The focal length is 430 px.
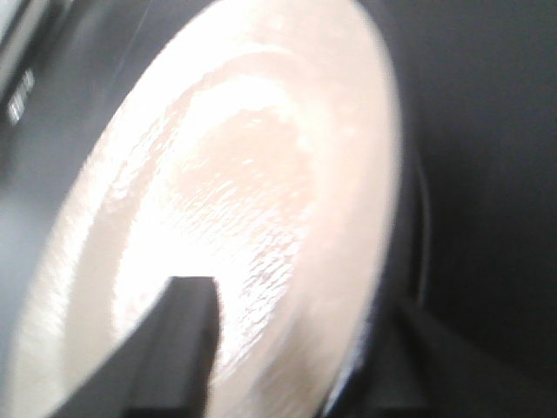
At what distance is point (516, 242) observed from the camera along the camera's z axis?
10.8 centimetres

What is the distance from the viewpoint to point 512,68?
4.83 inches

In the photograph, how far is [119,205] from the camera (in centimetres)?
23.5

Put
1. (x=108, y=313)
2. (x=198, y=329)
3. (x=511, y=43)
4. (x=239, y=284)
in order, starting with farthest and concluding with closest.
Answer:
(x=108, y=313) → (x=239, y=284) → (x=511, y=43) → (x=198, y=329)

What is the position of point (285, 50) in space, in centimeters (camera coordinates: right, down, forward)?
(0.3, -5.3, 16.0)

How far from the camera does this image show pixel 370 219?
0.10 metres

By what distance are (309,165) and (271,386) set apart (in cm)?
6.9

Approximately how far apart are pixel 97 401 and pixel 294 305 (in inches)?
2.48

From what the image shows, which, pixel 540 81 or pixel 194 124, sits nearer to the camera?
pixel 540 81

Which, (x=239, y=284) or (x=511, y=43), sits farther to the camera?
(x=239, y=284)

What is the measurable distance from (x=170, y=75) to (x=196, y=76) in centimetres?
2.2

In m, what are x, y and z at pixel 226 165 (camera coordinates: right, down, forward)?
(-0.022, -0.013, 0.183)

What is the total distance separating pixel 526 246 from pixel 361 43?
0.225 feet

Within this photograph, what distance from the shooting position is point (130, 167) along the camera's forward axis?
9.39 inches

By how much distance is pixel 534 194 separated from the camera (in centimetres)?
10.9

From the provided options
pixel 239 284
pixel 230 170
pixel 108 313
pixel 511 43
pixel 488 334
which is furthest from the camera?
pixel 108 313

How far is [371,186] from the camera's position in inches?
4.16

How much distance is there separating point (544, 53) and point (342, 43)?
54 mm

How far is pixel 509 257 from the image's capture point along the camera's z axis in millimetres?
107

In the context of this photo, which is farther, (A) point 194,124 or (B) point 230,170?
(A) point 194,124

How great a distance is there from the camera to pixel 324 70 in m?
0.14

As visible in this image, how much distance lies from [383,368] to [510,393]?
21 mm

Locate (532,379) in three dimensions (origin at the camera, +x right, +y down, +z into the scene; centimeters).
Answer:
(5.6, 4.1, 9.6)
